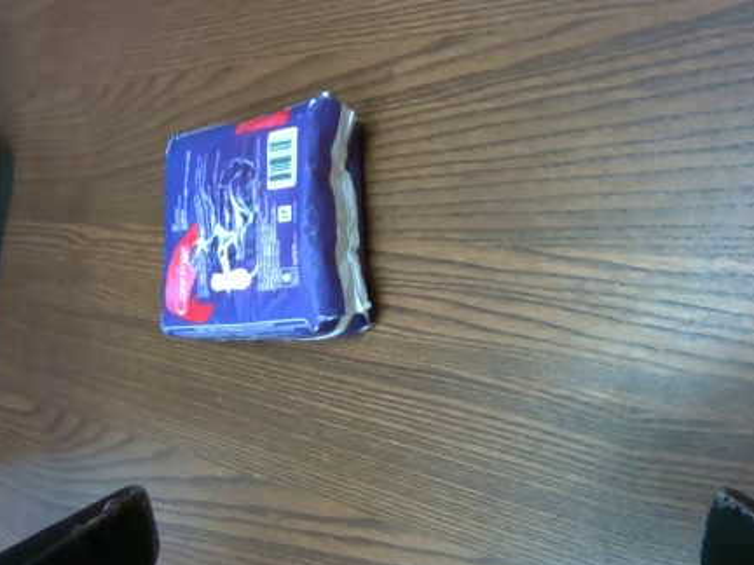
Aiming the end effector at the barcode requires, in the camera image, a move up.
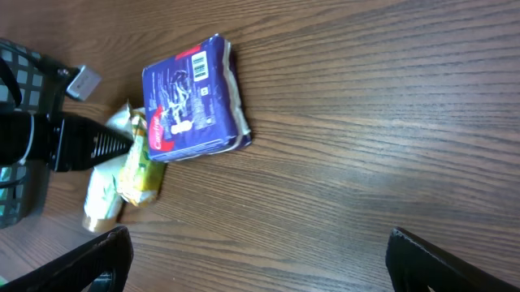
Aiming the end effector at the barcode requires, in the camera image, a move up.
